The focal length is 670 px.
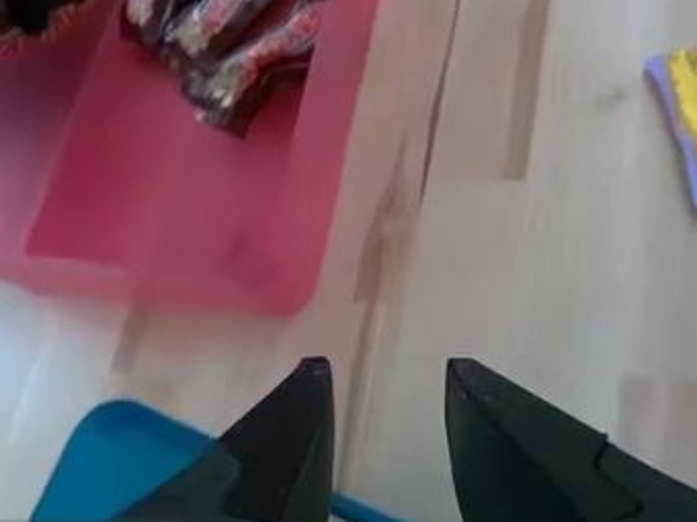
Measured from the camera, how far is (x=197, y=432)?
214 mm

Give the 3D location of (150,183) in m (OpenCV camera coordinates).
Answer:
(-0.103, -0.041, 0.344)

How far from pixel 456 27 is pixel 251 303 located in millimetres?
174

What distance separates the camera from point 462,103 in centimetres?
31.4

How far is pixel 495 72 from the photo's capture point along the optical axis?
31.6 centimetres

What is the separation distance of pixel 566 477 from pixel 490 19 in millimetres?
301

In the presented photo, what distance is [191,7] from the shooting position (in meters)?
0.355

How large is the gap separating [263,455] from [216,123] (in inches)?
10.81

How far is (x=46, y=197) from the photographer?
14.11 inches

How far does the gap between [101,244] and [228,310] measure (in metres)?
0.088

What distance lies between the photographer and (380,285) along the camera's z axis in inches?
11.33

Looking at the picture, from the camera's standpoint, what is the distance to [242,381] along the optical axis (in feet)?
0.940

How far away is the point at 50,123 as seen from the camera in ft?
1.197

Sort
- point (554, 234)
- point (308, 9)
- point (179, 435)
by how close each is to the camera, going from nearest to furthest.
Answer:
point (179, 435) < point (554, 234) < point (308, 9)

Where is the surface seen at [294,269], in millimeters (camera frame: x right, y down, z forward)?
(-22, 3, 263)

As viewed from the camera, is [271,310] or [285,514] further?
[271,310]

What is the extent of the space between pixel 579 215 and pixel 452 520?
0.434ft

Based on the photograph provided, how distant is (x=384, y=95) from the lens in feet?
1.076

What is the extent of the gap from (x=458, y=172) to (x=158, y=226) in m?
0.149

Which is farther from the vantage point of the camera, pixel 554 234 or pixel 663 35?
pixel 663 35

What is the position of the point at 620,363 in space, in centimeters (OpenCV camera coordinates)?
(10.1, 3.8, 25.0)

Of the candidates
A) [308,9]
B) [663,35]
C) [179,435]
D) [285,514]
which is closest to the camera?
[285,514]

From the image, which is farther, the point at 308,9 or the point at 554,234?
the point at 308,9
